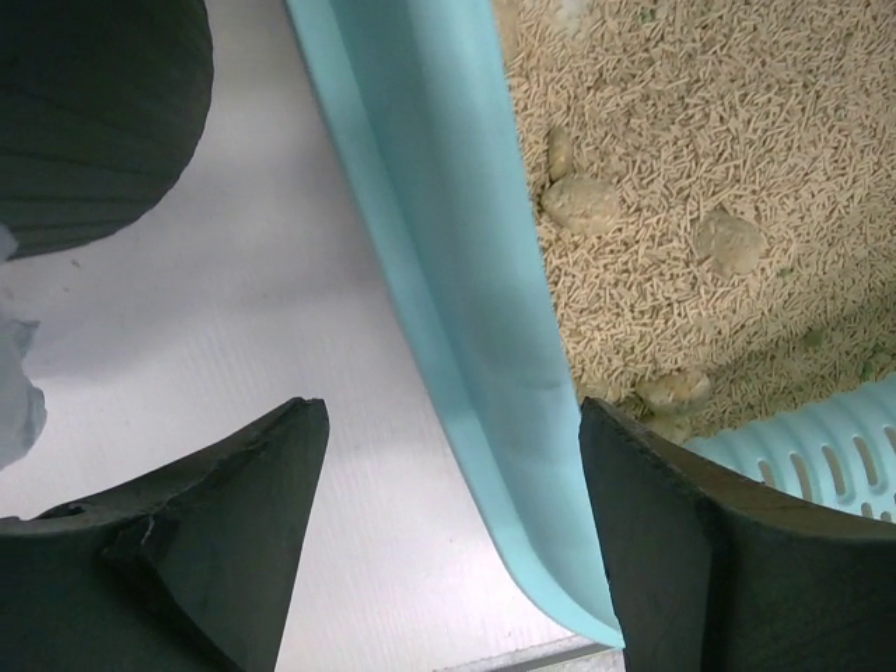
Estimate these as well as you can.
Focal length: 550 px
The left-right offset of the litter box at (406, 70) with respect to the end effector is 0.4 inches to the left.
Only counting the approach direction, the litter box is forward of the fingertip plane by 2.3 inches.
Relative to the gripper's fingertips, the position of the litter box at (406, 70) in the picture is higher.
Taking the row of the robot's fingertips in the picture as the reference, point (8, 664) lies below it.
